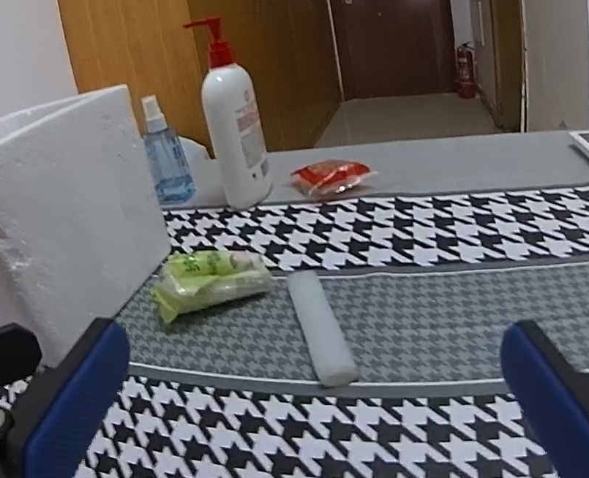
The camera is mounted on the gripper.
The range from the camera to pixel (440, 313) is 0.277 metres.
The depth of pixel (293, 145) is 2.506 metres.
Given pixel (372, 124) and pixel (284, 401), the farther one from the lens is pixel (372, 124).
